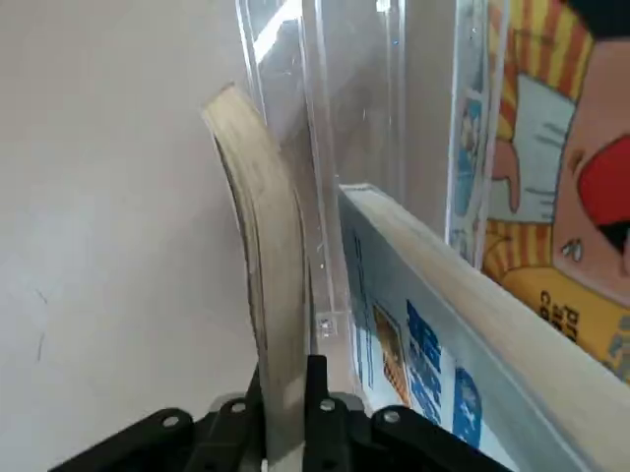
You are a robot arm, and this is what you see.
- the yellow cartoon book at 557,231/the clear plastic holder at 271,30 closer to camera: The yellow cartoon book.
